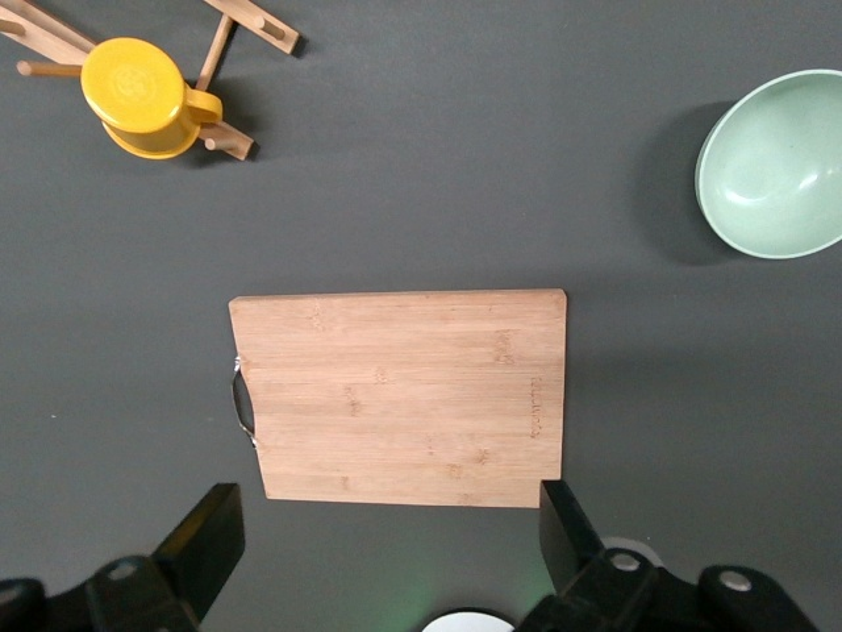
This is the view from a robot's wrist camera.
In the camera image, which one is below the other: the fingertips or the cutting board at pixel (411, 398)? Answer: the fingertips
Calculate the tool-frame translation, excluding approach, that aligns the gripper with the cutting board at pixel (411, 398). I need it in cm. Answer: 0.4 left, 4.7 down
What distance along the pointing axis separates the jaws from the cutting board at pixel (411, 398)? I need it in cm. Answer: 35.3
